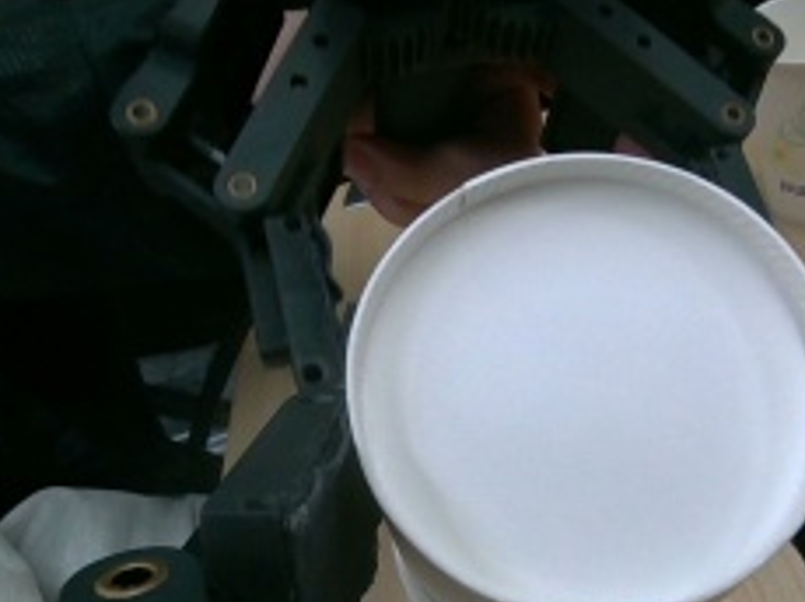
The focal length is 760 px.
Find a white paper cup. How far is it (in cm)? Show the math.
Location: (596, 383)
Opposite edges: (400, 236), (747, 572)
Size in pixels = sqrt((747 - 400)^2 + (572 - 236)^2) = 483 px
Physical size: about 5.3 cm
Distance = focal length * physical size / size in pixels = 760 * 5.3 / 483 = 8.3 cm
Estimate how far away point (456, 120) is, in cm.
19.6
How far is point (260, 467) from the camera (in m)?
0.076
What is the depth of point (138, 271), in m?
0.299
